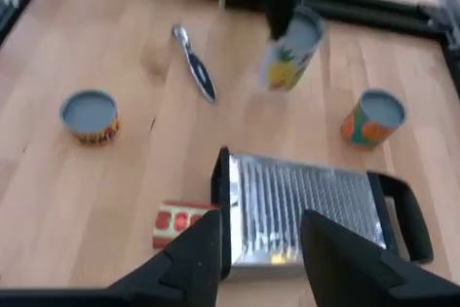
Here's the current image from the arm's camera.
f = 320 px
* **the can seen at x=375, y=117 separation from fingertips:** 0.351 m.
